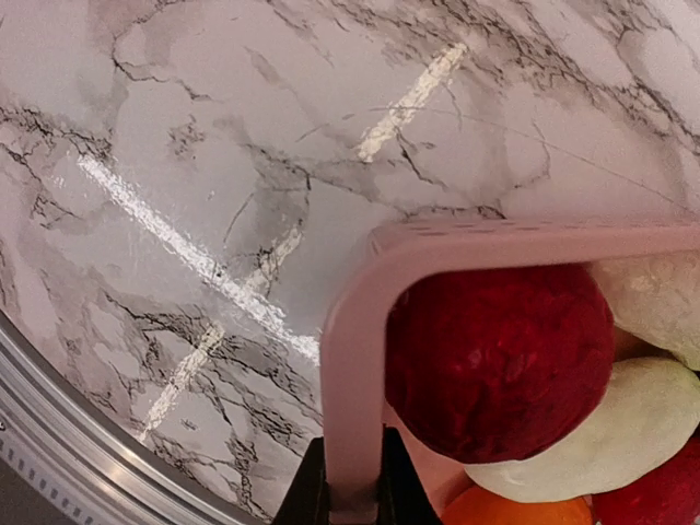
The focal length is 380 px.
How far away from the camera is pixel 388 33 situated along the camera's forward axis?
12.9 cm

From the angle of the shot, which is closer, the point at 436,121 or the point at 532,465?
the point at 532,465

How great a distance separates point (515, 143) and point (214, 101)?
0.12m

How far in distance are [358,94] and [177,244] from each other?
0.09 metres

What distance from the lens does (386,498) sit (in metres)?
0.06

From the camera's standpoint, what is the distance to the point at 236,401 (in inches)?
6.35

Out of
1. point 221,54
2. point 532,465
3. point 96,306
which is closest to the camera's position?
point 532,465

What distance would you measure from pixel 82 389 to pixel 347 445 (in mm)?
173

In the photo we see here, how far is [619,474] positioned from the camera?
0.11 m

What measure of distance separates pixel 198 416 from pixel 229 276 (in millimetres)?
75

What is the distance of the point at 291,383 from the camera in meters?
0.16

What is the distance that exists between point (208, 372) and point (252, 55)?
13.6 centimetres

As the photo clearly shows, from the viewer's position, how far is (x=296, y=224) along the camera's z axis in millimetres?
145

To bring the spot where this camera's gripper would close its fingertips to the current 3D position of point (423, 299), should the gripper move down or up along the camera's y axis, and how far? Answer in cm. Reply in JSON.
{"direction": "up", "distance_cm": 4.3}

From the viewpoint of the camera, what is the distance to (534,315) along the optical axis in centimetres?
7.7

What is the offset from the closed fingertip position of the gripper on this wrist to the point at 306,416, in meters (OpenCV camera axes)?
(-0.017, 0.020, 0.069)

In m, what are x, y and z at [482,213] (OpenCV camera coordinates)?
(0.057, -0.018, 0.143)

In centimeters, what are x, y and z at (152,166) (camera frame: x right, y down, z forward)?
(-7.8, -3.8, 13.9)

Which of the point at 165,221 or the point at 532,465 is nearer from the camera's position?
the point at 532,465

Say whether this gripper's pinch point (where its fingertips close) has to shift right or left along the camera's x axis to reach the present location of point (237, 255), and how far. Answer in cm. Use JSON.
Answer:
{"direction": "left", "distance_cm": 4.2}

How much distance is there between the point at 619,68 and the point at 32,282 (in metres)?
0.31

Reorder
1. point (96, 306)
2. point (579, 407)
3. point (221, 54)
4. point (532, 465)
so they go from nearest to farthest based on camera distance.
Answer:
point (579, 407), point (532, 465), point (221, 54), point (96, 306)

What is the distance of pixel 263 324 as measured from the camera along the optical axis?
0.15 m

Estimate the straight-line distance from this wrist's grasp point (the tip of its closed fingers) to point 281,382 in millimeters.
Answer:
71

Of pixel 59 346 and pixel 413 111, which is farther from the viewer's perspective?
pixel 59 346

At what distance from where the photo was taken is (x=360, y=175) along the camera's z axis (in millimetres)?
141

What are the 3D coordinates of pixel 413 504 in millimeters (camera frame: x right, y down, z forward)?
(14, 47, 61)
